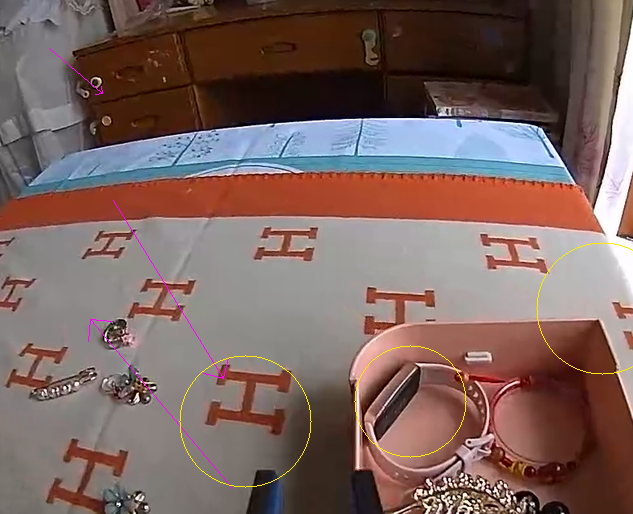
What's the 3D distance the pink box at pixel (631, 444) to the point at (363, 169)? 358 mm
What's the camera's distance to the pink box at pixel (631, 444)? 173 mm
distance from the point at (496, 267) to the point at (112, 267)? 308 mm
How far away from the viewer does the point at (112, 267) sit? 396 mm
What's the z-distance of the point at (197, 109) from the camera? 1273 mm
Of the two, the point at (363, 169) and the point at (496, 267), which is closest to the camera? the point at (496, 267)
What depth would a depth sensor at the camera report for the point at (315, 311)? 320 mm
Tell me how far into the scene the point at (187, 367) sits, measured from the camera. 293 mm
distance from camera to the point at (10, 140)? 1272 mm
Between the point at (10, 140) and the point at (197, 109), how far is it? 605 mm
